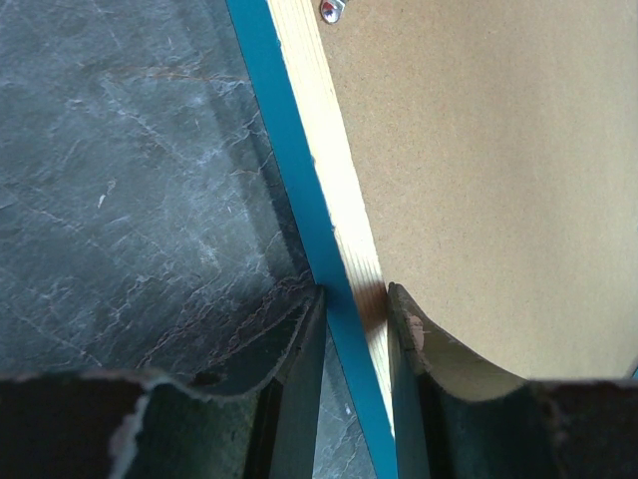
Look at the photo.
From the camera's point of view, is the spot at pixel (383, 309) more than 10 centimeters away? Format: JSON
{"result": true}

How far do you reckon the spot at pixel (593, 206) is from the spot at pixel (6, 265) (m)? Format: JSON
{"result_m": 0.295}

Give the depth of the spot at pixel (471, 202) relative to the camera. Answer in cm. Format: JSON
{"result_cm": 18.5}

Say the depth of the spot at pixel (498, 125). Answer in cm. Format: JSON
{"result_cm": 19.2}

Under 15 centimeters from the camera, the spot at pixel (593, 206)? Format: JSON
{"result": false}

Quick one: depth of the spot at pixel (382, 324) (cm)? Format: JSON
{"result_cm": 14.8}

